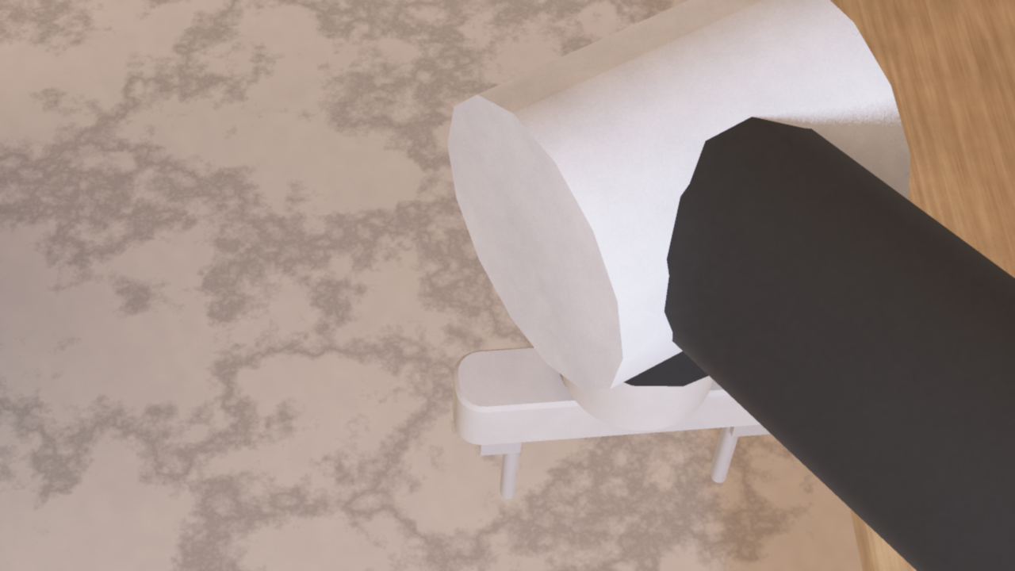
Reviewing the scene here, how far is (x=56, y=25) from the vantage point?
2.143 metres

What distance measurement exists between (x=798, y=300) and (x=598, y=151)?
0.080 m

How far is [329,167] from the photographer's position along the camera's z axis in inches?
78.78

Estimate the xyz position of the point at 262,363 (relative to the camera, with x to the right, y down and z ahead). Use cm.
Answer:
(-24.9, 7.9, 183.3)

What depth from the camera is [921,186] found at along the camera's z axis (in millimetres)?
1146

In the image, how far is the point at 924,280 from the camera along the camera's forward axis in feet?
1.644

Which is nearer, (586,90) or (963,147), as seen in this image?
(586,90)

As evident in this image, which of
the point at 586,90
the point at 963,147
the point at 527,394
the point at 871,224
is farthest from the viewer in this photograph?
the point at 963,147

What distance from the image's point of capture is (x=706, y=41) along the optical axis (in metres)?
0.578

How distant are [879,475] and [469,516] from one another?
4.099 feet

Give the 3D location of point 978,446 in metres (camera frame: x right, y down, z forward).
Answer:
(0.121, 0.041, 0.465)

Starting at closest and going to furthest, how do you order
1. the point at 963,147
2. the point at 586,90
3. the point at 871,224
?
1. the point at 871,224
2. the point at 586,90
3. the point at 963,147

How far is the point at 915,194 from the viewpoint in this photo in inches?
44.94

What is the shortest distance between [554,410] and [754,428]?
0.313 feet

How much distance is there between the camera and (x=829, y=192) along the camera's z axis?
21.02 inches

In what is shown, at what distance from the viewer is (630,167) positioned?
55.1cm

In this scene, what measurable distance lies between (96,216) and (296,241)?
0.222 meters

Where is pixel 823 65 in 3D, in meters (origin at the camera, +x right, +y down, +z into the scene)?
(0.101, -0.070, 0.577)

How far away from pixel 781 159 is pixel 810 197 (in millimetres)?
20

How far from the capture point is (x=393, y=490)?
1.739m

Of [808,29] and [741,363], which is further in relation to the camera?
[808,29]

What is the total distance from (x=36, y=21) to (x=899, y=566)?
1.481 meters
